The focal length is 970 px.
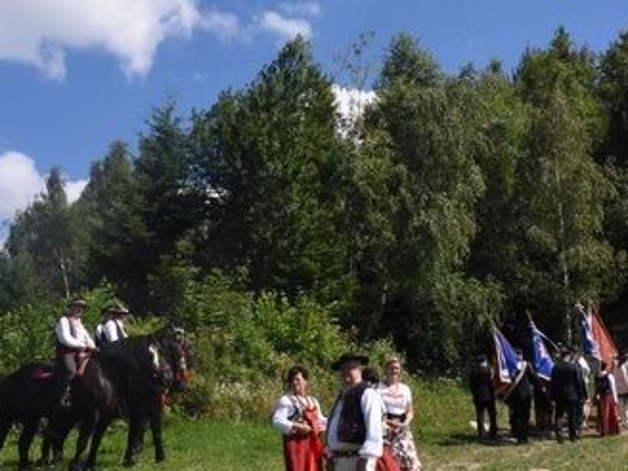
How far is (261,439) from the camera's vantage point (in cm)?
2154

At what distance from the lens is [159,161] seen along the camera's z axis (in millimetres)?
48352

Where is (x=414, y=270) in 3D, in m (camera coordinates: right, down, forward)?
(3.85, 1.33, 37.27)

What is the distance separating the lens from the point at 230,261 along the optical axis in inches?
1613

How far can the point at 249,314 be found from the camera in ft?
97.7

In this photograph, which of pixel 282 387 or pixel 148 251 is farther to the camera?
pixel 148 251

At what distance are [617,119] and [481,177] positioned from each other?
32.8ft

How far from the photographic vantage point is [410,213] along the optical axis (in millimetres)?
37593

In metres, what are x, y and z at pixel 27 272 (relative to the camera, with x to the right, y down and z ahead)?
(-16.84, 2.10, 59.14)

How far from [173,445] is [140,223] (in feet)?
87.8

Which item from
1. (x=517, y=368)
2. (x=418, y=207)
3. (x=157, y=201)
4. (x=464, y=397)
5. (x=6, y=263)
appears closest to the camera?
(x=517, y=368)

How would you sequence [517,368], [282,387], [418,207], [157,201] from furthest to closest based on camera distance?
[157,201]
[418,207]
[282,387]
[517,368]

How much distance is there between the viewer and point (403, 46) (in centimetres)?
4225

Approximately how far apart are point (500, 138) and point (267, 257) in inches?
429

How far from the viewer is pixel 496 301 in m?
38.3

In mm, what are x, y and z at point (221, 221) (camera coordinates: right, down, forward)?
(-3943, -656, 42034)

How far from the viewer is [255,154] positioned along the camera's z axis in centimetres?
4009

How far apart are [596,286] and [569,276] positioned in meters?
1.15

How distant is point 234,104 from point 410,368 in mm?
13544

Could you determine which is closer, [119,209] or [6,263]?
[119,209]

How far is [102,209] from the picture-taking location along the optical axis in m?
60.8

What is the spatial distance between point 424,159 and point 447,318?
6237mm

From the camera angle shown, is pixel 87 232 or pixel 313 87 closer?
pixel 313 87
